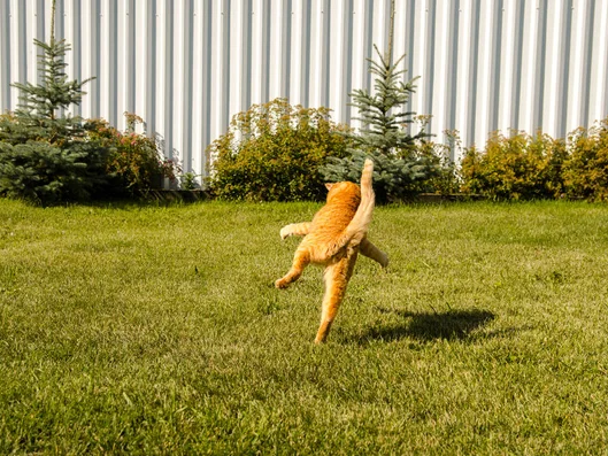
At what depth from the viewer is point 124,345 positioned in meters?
3.88

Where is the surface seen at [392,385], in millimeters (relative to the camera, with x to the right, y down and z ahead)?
(432, 769, 3322)

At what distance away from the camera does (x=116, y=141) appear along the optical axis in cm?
1153

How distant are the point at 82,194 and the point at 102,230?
82.9 inches

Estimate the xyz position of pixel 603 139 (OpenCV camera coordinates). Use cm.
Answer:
(471, -139, 1067)

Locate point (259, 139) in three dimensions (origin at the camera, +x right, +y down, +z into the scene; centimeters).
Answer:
(-74, -146, 1124)

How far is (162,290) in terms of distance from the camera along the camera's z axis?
5.26m

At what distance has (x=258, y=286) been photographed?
5362 mm

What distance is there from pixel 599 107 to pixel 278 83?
5616 mm

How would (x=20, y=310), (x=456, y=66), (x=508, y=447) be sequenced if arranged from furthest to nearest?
1. (x=456, y=66)
2. (x=20, y=310)
3. (x=508, y=447)

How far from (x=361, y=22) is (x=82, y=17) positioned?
5.23m

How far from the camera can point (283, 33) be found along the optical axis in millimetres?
12323

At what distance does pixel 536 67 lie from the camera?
11789mm

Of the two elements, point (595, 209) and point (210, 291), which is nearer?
point (210, 291)

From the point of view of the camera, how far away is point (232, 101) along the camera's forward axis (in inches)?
492

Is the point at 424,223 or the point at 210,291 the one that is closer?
the point at 210,291

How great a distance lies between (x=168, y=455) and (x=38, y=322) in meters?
2.09

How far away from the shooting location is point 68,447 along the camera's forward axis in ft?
8.66

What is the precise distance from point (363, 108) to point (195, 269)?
5.50 m

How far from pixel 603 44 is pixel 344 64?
14.6ft

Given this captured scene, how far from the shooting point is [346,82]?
1218cm

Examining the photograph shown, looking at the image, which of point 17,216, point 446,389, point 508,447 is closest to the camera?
point 508,447

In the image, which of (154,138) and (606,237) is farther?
(154,138)
